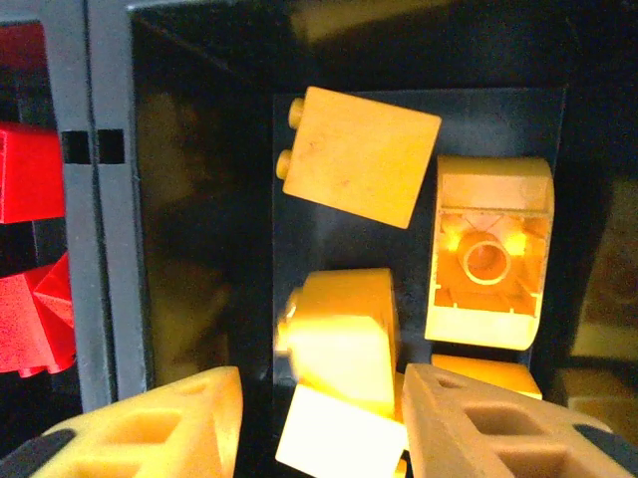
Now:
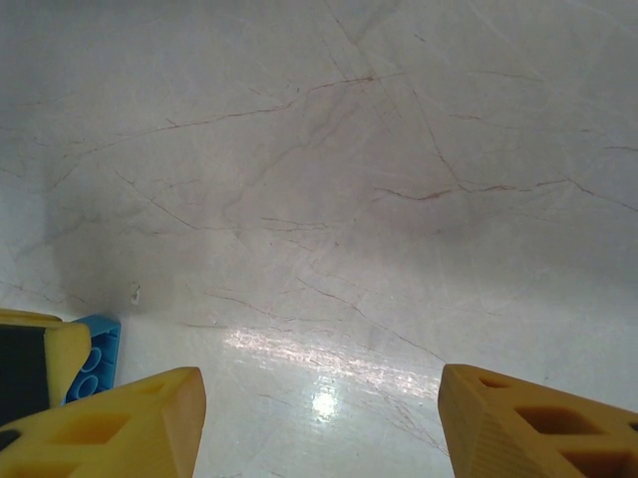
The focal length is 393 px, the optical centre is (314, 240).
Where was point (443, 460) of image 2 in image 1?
out of view
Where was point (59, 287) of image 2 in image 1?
out of view
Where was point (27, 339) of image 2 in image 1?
moved
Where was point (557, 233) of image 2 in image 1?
out of view
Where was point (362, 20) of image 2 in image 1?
out of view
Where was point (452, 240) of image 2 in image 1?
out of view
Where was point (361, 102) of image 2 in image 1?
out of view
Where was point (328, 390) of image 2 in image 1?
out of view
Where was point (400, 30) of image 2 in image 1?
out of view
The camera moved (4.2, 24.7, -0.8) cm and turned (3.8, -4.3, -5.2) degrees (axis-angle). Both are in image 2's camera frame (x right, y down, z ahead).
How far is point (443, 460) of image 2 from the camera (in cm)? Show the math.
Match in image 1: out of view, so can't triangulate
Depth by eye ~ 16.1 cm
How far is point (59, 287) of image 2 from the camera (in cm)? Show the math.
Match in image 1: out of view, so can't triangulate
Depth by eye ~ 22.7 cm
